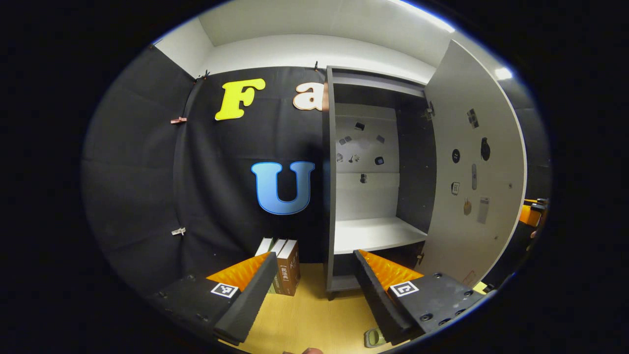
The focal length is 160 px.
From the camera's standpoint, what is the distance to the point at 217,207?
0.729 metres

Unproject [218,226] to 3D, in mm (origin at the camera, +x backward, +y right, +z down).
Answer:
(-738, -535, 302)

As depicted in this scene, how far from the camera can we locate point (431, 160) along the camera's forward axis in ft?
1.470

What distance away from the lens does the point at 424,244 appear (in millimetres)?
421

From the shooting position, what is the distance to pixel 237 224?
30.09 inches

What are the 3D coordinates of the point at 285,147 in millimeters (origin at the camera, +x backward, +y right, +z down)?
(-796, -145, -194)

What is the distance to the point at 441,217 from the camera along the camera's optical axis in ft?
1.211

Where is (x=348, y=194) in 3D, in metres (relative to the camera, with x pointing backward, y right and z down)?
(-0.711, 0.163, 0.079)

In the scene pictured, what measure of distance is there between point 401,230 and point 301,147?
0.654 m

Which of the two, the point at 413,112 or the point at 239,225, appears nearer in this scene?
the point at 413,112

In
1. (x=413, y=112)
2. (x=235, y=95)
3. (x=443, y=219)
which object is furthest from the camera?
(x=235, y=95)

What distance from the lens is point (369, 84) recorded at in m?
0.423

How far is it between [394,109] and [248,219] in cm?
103.6

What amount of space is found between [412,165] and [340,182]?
342 mm

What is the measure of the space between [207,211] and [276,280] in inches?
22.06

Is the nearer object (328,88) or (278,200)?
(328,88)

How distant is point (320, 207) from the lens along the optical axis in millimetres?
836

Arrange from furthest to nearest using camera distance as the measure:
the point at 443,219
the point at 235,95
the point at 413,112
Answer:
the point at 235,95 → the point at 413,112 → the point at 443,219

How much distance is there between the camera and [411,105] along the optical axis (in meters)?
0.524

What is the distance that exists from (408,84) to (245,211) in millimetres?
1020

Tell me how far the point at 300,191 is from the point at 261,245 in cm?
37.3

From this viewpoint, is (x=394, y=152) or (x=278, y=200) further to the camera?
(x=278, y=200)

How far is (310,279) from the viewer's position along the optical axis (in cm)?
63.8
